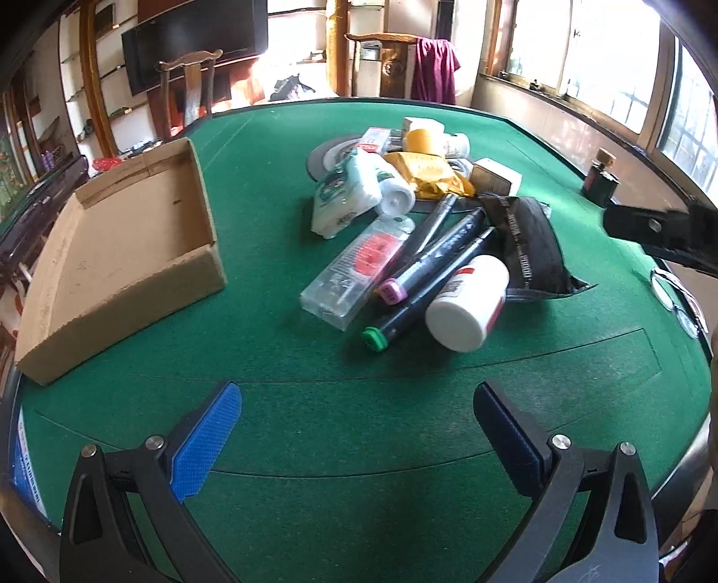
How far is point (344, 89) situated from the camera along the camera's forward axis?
5.453 ft

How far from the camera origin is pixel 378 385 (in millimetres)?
140

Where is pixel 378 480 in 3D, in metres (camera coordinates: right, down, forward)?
(0.010, 0.084, 0.110)

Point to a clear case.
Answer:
(355, 274)

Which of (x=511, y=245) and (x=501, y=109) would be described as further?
(x=501, y=109)

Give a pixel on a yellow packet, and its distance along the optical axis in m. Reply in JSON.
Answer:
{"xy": [432, 175], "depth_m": 0.230}

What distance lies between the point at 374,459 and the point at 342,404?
3.3 centimetres

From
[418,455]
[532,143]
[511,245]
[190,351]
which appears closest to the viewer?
[418,455]

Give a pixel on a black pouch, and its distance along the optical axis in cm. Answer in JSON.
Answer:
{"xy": [529, 245], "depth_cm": 17.1}

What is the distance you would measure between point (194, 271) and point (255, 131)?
39.3 centimetres

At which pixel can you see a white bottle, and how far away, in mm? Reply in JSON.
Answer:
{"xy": [466, 307], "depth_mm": 126}

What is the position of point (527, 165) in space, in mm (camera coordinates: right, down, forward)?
(280, -224, 350)

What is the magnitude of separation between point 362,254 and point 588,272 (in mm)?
220

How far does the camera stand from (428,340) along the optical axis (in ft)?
0.514

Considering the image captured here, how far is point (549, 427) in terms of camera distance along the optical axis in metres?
0.119

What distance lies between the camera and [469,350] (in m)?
0.136

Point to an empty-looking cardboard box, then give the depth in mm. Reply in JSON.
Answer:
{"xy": [121, 265], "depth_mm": 181}

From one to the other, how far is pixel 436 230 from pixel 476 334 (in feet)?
0.322

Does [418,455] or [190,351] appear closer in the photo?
[418,455]

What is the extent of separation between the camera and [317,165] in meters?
0.295

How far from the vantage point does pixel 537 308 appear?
17.1 centimetres

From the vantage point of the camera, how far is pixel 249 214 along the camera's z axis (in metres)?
0.234
